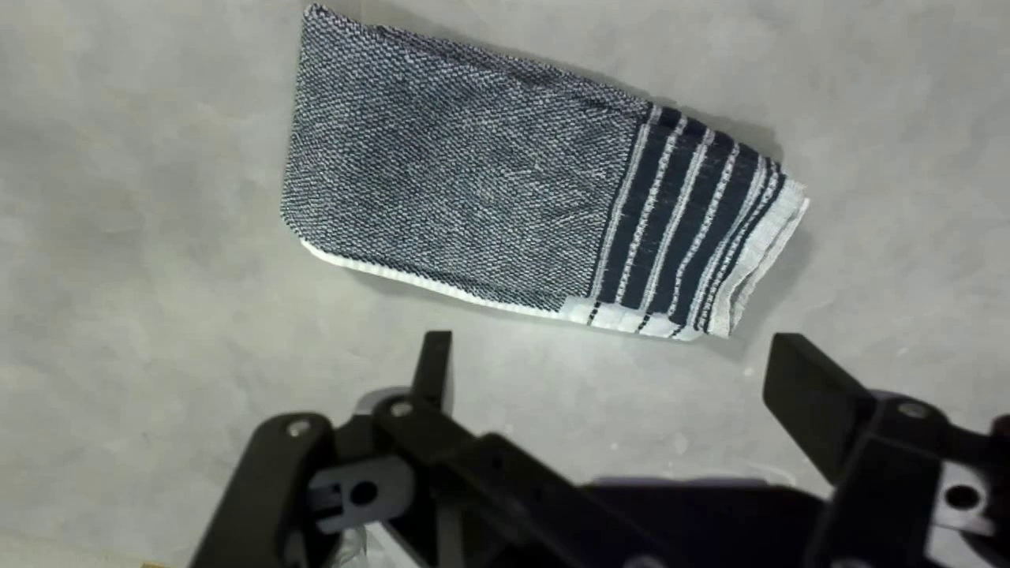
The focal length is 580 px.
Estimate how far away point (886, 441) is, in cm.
9.7
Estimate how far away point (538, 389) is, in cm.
48.8
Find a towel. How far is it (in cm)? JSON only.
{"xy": [499, 184], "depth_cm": 38.5}
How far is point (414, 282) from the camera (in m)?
0.420
